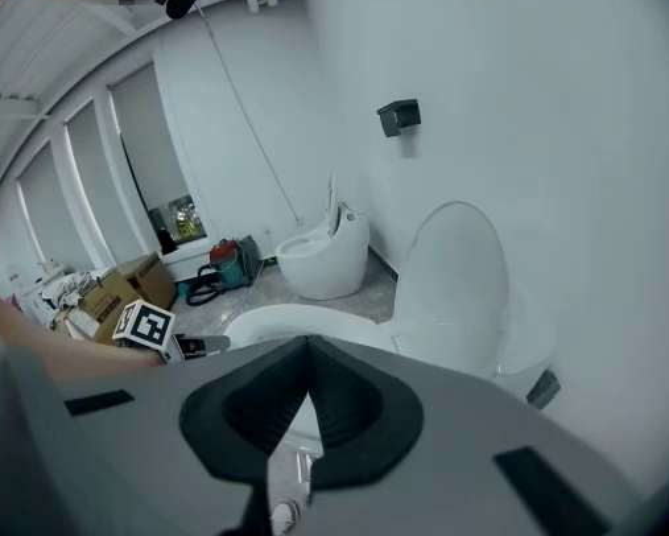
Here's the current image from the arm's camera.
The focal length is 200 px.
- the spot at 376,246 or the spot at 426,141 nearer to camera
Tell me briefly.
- The spot at 426,141 is closest.
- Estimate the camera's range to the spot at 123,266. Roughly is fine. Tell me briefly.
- The camera is 1.3 metres from the spot at 123,266.
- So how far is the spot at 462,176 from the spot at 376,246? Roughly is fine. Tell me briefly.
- 1.1 metres or so.
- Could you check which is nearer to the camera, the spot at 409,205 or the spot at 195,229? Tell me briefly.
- The spot at 409,205 is closer to the camera.
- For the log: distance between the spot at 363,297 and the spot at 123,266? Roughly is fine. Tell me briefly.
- Straight line: 2.3 metres.
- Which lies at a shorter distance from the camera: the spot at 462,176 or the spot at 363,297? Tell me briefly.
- The spot at 462,176 is closer to the camera.
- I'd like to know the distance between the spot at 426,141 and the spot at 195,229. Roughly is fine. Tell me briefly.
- About 2.3 metres apart.
